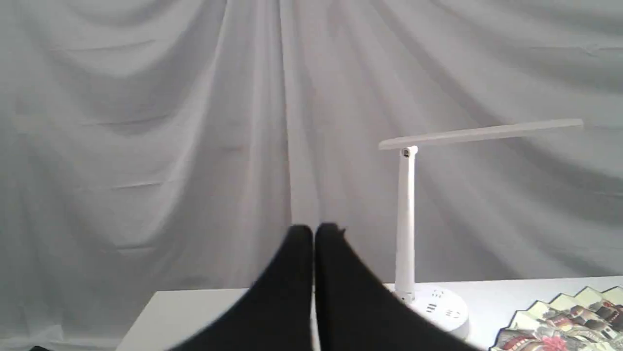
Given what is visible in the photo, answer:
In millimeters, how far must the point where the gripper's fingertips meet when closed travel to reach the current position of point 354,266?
31

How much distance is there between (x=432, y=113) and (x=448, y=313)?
95.0 cm

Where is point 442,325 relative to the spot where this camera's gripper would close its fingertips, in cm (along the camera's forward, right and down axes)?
(59.9, 22.1, 25.8)

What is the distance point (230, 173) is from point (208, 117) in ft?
0.740

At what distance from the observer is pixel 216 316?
847 millimetres

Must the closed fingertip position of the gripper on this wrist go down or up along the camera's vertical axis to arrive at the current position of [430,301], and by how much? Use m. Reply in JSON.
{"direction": "down", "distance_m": 0.240}

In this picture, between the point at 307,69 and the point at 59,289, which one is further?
the point at 59,289

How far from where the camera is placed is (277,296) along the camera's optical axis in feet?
0.262

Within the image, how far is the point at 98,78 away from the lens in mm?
1645

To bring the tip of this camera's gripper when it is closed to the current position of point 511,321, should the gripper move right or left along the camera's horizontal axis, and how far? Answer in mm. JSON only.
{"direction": "right", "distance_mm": 350}

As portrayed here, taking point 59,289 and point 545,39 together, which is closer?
point 545,39

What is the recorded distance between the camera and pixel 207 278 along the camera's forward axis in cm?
172.9

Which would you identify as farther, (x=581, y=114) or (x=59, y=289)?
(x=59, y=289)

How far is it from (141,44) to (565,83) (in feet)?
4.971

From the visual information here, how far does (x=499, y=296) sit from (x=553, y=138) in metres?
0.966

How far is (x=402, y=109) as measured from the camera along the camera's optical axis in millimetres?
1575

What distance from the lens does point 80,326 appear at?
6.153 ft

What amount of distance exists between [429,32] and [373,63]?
21.8cm

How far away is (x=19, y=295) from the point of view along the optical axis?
186.6cm

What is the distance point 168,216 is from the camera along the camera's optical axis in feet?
5.589

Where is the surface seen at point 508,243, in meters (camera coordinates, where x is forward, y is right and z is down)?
(1.634, 0.749, 0.348)

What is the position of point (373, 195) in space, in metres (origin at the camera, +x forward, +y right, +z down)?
(1.608, 0.244, 0.166)

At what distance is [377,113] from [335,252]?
1507mm

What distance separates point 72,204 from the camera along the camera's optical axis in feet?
5.727

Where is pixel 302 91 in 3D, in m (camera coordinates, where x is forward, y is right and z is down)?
(1.574, -0.016, -0.210)
